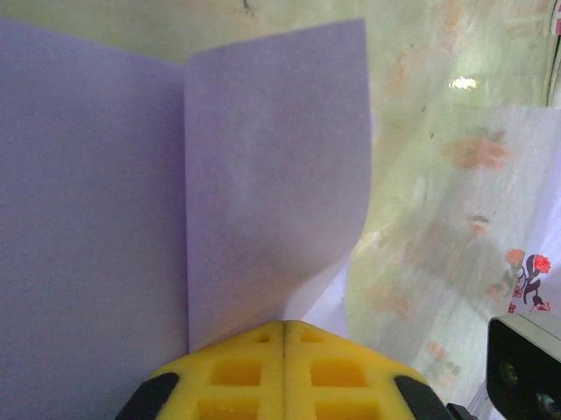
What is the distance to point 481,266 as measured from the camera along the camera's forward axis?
0.975ft

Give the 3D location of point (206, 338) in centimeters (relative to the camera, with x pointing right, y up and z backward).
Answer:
(-1.6, -2.8, -7.5)

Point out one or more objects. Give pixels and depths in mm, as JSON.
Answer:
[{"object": "paper", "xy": [272, 167], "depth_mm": 79}]

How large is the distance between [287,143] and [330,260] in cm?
4.1

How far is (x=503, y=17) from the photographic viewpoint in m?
0.180

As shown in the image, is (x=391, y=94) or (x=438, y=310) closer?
(x=391, y=94)

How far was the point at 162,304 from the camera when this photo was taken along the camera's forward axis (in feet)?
0.215

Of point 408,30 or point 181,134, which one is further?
point 408,30

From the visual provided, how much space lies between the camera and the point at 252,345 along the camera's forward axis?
0.249 feet

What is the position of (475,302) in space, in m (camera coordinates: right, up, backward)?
(0.181, -0.086, -0.317)

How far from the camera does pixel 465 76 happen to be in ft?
0.519

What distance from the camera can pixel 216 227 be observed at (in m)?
0.071

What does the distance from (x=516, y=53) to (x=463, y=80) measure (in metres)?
0.099

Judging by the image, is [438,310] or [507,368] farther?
[438,310]

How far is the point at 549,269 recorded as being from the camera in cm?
57.6

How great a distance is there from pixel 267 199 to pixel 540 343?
0.115 meters

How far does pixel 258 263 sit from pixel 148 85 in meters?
0.045

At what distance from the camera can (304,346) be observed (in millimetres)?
75
